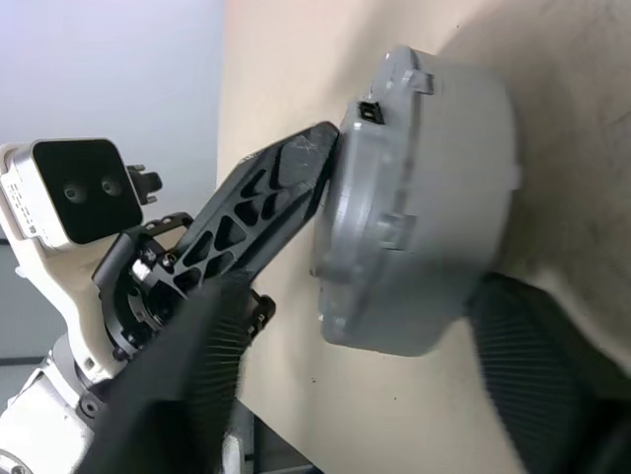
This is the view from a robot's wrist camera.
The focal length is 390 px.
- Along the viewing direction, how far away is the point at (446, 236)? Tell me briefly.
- That's 8.2cm.
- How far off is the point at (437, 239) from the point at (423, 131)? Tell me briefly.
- Approximately 2.3cm.
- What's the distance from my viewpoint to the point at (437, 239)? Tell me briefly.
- Estimated at 8.2cm.
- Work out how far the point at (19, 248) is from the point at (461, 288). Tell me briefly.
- Best guess: 15.4cm.
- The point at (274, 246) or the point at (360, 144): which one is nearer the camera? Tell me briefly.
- the point at (360, 144)
